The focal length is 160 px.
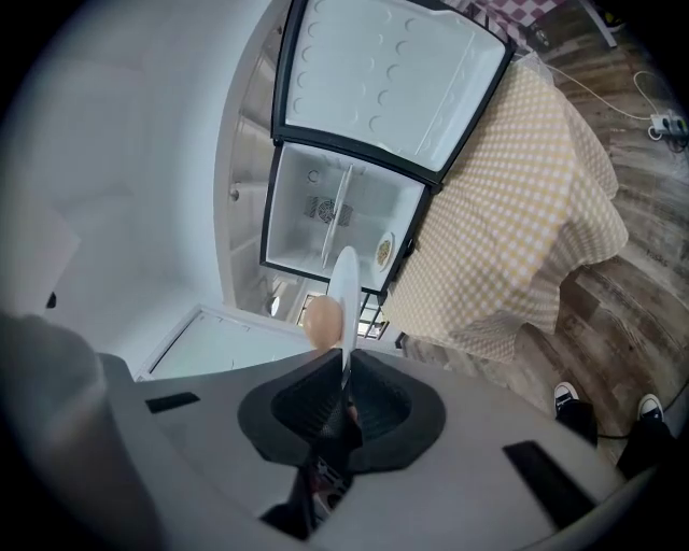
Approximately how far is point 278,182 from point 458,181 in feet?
1.60

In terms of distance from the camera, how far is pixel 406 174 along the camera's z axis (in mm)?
388

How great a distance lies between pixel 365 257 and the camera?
2.409 feet

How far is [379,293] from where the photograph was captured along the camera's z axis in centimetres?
58.8

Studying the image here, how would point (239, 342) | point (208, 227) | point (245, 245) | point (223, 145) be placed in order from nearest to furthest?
point (223, 145) < point (208, 227) < point (239, 342) < point (245, 245)

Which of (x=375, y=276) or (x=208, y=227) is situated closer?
(x=375, y=276)

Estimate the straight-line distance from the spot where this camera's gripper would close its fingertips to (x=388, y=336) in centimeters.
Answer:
197.8

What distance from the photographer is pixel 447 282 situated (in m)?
0.33

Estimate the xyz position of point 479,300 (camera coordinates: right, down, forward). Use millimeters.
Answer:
(229, 51, 232)

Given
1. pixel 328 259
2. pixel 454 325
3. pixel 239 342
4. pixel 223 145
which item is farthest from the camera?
pixel 239 342

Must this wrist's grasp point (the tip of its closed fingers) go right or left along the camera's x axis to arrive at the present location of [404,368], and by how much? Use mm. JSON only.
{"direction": "right", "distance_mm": 38}

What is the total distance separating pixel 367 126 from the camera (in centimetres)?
28.9

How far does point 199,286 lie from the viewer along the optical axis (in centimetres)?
160.9

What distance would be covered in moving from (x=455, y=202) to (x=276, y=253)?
572 mm

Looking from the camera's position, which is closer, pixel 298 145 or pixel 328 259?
pixel 298 145

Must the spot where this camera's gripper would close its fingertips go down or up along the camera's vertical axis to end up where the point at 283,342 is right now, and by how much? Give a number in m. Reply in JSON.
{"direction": "down", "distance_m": 0.695}

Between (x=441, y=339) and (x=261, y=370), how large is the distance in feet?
1.22

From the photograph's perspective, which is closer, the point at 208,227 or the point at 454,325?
the point at 454,325

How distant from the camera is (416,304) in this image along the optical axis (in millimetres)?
436

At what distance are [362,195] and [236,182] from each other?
343.5cm

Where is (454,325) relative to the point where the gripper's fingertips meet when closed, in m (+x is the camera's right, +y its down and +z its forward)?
(0.220, 0.053, 0.170)

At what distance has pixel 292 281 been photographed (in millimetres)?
4919

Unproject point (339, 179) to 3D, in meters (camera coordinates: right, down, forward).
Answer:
(-0.026, -0.361, 0.585)

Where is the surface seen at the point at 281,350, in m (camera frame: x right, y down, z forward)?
(-0.653, 0.798, 1.485)

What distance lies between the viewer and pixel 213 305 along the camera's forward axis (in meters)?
1.59

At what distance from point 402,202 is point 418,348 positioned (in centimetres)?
151.2

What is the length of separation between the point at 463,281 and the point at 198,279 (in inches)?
93.62
